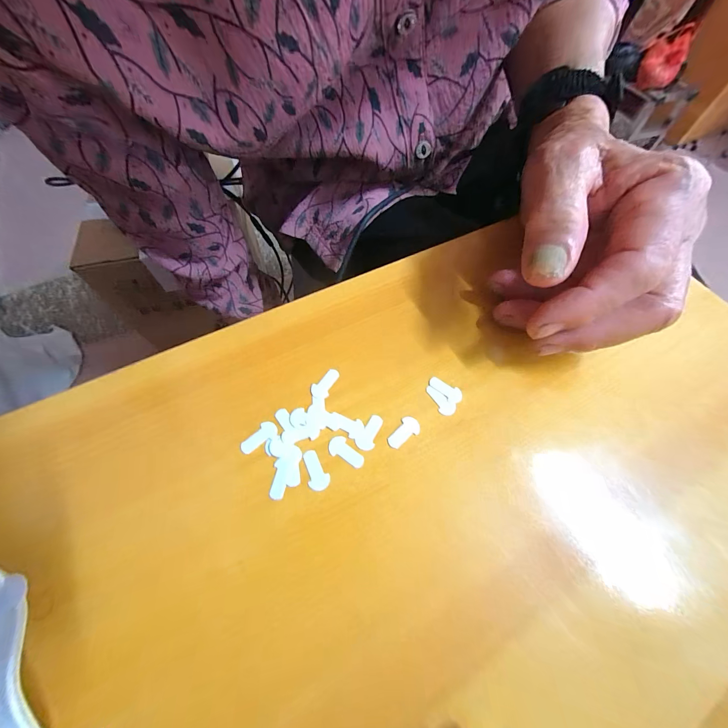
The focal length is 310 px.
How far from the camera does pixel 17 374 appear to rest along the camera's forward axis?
576 mm

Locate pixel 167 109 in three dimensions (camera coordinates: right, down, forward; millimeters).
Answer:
(-104, -135, 165)

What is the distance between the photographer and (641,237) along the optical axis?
0.12 m

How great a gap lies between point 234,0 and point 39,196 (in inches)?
56.06

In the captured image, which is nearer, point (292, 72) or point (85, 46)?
point (85, 46)

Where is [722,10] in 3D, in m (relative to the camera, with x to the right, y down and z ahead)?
(1.186, -1.171, 1.029)

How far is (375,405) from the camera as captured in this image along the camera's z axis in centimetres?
14.7

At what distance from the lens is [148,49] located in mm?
146

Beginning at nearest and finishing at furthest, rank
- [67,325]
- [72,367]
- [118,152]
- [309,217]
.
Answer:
[118,152], [309,217], [72,367], [67,325]

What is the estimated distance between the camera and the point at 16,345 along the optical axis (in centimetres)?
58.1

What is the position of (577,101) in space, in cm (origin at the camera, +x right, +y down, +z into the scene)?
(12.4, -15.2, 18.0)

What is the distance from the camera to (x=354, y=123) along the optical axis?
0.24 metres

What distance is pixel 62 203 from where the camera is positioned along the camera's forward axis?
3.612ft

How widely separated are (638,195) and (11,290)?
1206 millimetres

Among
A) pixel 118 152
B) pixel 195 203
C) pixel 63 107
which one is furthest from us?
pixel 195 203

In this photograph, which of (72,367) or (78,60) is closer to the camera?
(78,60)

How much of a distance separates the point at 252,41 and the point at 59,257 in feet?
4.02

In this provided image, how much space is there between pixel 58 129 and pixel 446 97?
0.829ft

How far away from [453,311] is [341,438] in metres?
0.10

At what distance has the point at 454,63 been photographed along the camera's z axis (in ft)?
0.75

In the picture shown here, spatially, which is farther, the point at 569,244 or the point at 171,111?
the point at 171,111

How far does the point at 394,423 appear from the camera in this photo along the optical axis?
14.3cm

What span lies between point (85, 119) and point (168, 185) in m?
0.06
